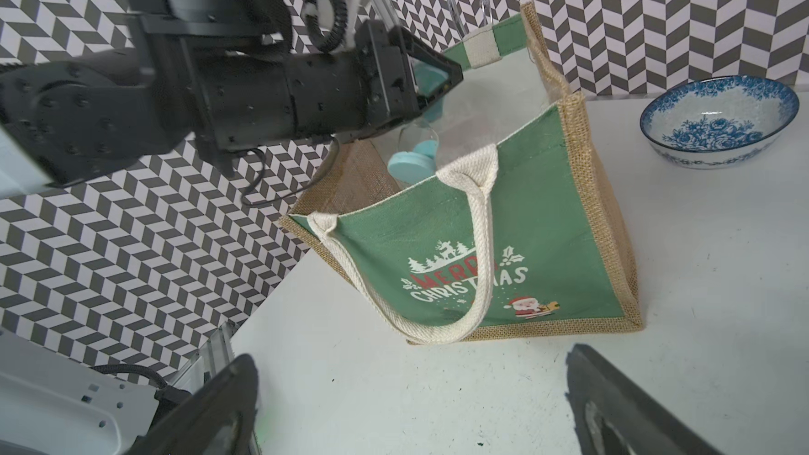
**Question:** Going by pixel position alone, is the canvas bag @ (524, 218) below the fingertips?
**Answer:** No

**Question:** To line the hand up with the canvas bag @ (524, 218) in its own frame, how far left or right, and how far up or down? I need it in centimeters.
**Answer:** 9.1 centimeters to the right; 2.3 centimeters down

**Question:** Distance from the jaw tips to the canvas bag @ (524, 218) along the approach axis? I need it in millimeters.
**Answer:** About 124 millimeters

